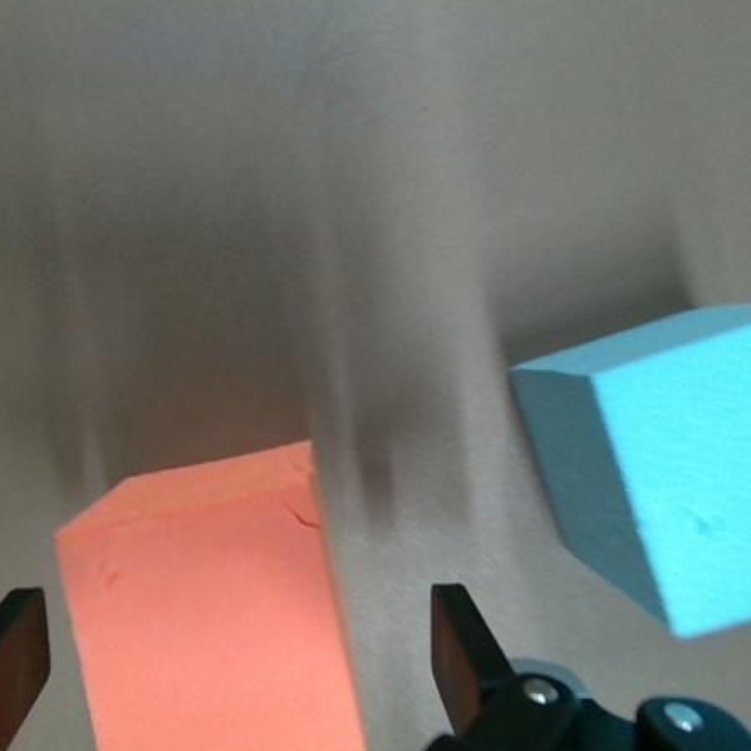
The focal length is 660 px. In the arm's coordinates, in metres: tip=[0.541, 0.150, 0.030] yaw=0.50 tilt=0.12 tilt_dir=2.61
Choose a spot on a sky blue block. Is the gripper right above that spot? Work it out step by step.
Sky blue block: pixel (675, 424)
Spot straight below the gripper: (240, 596)
Gap right in the image: about 0.095 m
Gap up in the image: about 0.046 m
Image right, in the arm's axes = (cos(yaw), sin(yaw)) = (cos(0.50), sin(0.50)) = (0.878, 0.479)
Image up, in the arm's axes = (-sin(yaw), cos(yaw)) = (-0.479, 0.878)
Move = gap right * image right + gap up * image up = 0.095 * (0.878, 0.479) + 0.046 * (-0.479, 0.878) = (0.061, 0.086) m
Goal = tip + move = (0.541, 0.150) + (0.061, 0.086) = (0.602, 0.236) m
Distance to move = sqrt(0.061^2 + 0.086^2) = 0.105 m
Lined up (within 0.02 m)? 0.105 >= 0.02, so no
